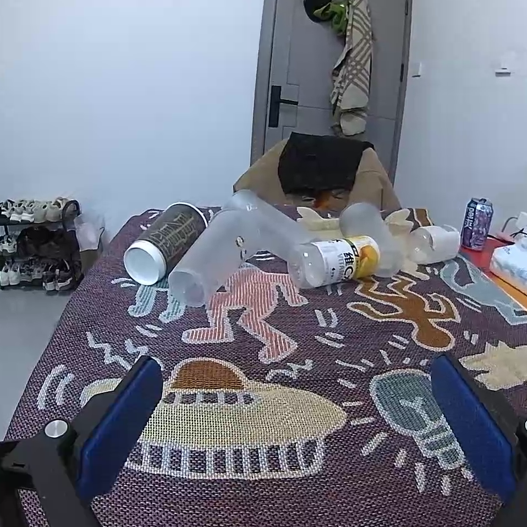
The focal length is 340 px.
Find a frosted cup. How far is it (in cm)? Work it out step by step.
Pixel: (229, 239)
Edge pixels: (196, 241), (234, 271)
Apparent size = √((234 − 196)² + (271 − 241)²) = 48 px
True size ≈ 6.7 cm
Distance from the camera = focal length × true size ÷ apparent size = 340 × 6.7 ÷ 48 = 47.5 cm
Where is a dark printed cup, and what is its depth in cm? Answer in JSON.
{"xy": [171, 234], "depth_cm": 45.6}
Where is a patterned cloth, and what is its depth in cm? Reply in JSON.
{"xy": [296, 477], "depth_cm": 21.2}
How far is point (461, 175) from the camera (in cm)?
141.0
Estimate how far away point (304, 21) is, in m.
1.530
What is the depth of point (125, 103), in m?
1.529
